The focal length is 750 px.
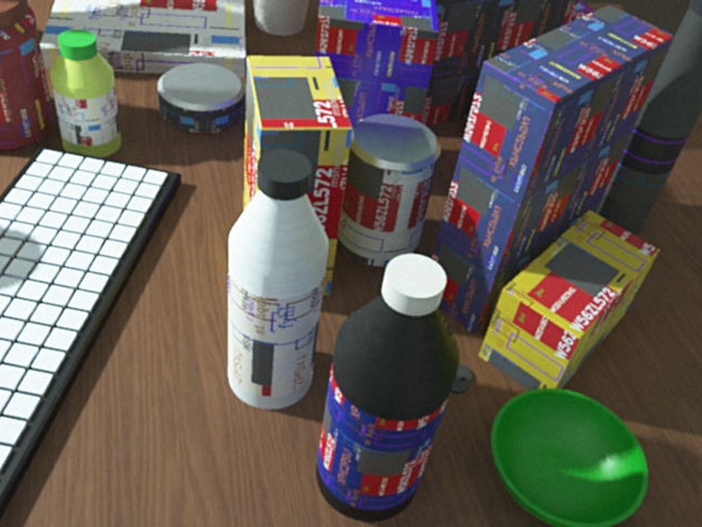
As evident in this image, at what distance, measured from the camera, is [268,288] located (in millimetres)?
443

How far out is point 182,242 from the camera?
25.08 inches

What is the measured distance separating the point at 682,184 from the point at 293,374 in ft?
1.648

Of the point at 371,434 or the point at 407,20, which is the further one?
the point at 407,20

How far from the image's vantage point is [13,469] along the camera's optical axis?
46.0 cm

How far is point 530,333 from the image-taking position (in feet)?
1.749

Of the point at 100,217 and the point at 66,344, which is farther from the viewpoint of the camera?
the point at 100,217

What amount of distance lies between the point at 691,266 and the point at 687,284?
2.9cm

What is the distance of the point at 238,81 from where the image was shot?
76.1cm

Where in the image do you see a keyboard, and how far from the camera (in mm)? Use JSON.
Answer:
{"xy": [18, 326], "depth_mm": 533}

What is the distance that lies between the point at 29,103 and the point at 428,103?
0.383 metres

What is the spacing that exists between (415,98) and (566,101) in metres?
0.207

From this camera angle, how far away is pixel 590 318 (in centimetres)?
51.8

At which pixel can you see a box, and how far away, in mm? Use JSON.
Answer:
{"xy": [541, 150], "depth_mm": 476}

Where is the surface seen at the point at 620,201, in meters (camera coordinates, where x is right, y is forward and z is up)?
(0.246, 0.682, 0.057)

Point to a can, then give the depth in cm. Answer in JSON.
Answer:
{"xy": [201, 99], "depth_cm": 73.0}

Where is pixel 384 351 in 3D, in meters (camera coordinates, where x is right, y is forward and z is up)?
(0.017, 0.381, -0.045)

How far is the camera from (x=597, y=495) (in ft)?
1.643

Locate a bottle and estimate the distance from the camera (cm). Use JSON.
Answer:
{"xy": [275, 286], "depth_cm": 44.2}

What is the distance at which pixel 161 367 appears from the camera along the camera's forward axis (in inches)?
21.37
